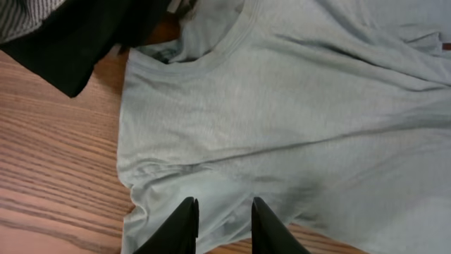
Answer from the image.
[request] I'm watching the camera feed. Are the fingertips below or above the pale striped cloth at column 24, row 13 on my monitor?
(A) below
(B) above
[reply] A
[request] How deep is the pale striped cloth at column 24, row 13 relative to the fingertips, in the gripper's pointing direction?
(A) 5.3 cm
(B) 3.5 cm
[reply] A
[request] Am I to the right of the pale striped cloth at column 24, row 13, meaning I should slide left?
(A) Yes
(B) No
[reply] A
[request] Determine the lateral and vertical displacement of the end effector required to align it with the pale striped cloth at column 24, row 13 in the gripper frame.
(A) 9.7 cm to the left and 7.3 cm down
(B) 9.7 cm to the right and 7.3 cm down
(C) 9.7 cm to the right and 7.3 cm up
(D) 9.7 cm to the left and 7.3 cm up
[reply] D
